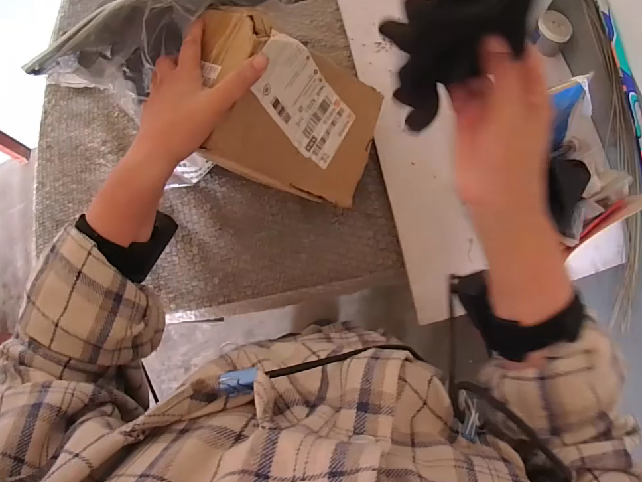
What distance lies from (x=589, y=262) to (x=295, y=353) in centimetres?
43.6

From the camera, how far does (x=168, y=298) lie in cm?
53.5

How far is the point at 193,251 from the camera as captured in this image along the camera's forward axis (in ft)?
1.77

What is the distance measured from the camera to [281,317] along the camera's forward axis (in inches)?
53.30

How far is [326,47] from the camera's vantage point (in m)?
0.57

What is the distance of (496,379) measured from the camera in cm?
27.5

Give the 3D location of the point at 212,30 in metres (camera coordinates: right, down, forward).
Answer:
(-0.110, -0.201, 0.353)

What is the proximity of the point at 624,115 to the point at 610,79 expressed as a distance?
0.06 m

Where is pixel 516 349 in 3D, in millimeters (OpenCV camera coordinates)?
(142, 83, 272)

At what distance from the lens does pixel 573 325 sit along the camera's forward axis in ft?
0.78

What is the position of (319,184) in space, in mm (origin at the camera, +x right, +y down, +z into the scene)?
(-2, -61, 439)

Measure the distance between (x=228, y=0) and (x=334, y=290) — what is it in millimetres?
368

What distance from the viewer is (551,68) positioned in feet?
1.71

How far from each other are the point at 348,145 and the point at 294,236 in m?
0.14

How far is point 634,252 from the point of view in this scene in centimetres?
46.2

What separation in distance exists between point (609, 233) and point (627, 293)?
0.327 feet

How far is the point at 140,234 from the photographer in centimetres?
31.0
